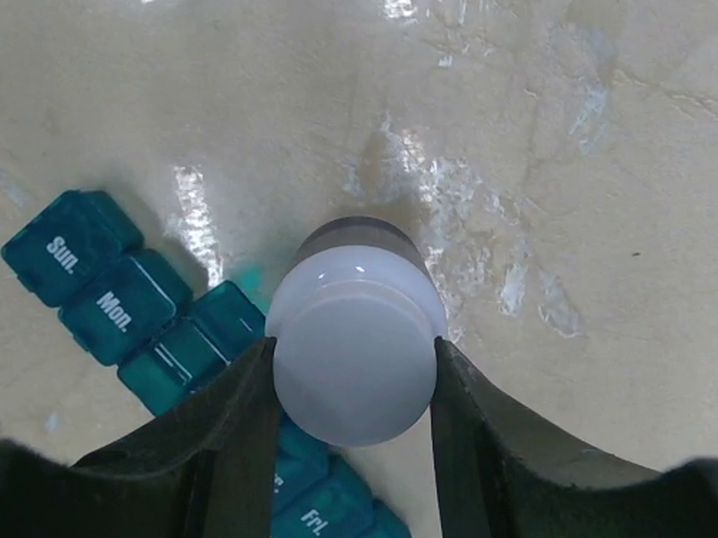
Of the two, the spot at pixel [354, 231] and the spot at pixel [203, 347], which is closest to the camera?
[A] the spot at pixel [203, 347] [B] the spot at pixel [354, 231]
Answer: B
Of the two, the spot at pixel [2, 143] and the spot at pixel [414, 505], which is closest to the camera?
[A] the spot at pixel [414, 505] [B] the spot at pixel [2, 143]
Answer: B
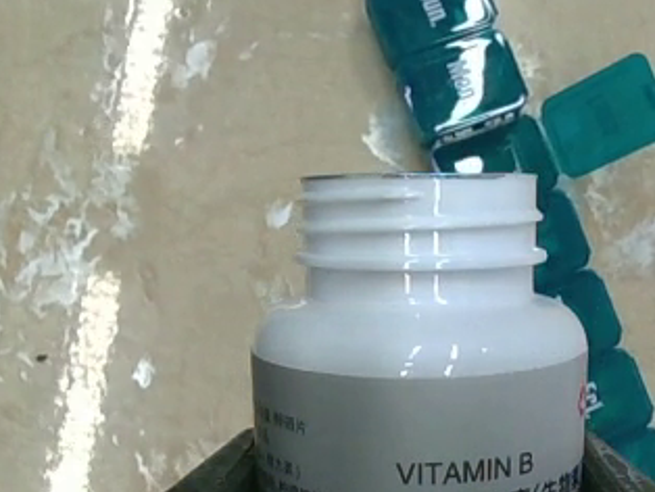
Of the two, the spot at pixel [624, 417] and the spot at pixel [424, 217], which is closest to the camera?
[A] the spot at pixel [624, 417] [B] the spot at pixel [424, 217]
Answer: B
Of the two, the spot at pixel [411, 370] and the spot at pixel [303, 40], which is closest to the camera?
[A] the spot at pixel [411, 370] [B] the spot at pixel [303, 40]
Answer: A
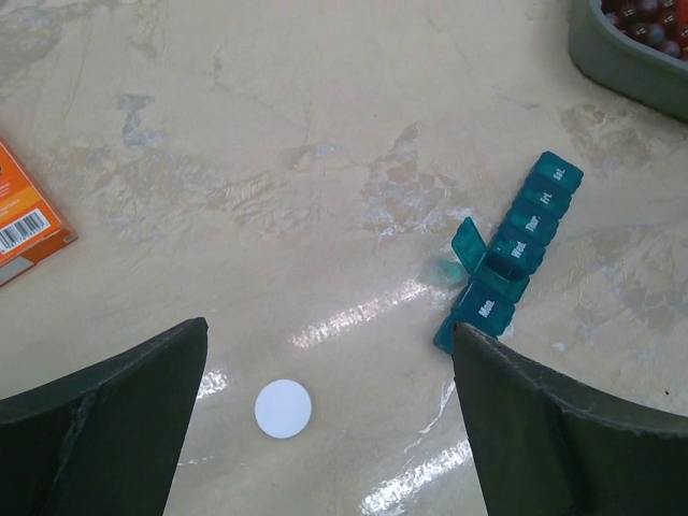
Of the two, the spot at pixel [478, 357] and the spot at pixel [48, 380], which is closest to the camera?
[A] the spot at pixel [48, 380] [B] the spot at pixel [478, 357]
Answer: B
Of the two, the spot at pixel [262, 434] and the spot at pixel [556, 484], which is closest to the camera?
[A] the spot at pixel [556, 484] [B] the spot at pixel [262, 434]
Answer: A
